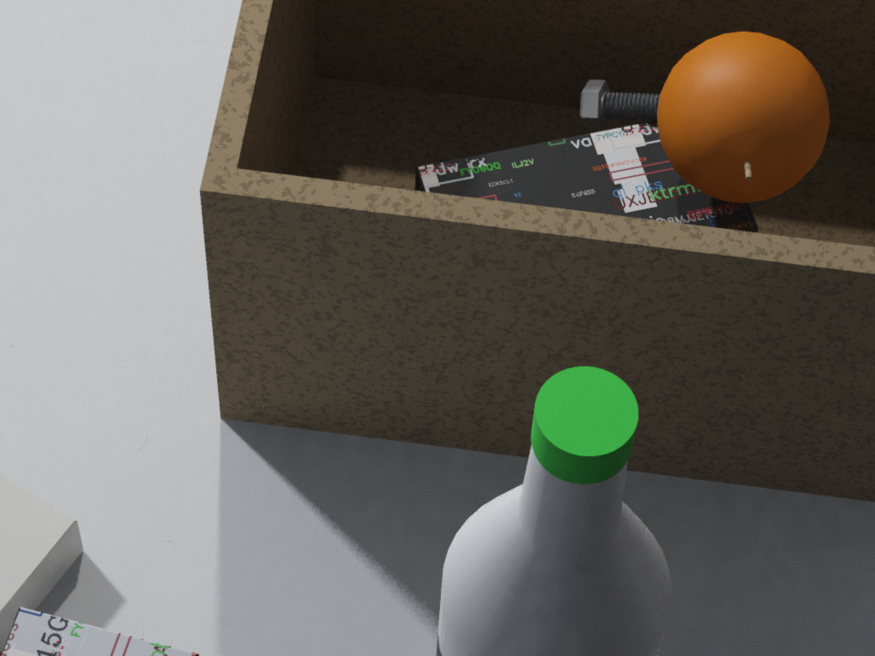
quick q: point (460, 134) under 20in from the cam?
no
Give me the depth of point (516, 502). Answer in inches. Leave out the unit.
29.3
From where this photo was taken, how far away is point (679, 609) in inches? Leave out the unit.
38.8
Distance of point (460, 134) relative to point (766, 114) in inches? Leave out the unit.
8.2
